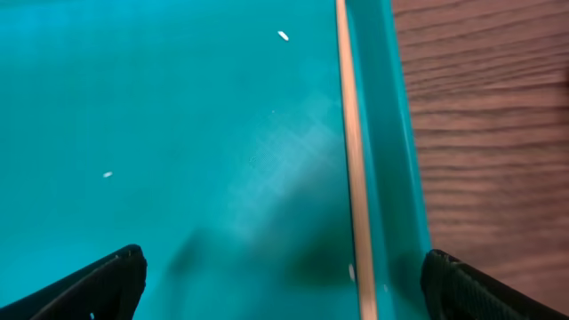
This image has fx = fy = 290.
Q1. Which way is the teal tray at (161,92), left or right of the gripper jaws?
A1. I'd say left.

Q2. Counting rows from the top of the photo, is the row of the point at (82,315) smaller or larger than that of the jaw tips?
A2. The row number is larger for the point at (82,315).

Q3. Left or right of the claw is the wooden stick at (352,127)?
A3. For the wooden stick at (352,127), it's right.

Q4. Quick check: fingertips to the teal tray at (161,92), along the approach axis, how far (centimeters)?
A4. 7.6cm.

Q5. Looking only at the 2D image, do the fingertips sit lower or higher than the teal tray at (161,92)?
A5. The fingertips are lower in the 2D image.

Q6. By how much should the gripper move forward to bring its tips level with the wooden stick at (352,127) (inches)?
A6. It's 2.2in.

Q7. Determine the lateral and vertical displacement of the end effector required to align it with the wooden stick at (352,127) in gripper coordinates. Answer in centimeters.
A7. Move 3.2cm right and 2.7cm up.

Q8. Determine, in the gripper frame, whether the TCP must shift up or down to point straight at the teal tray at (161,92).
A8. Move up.

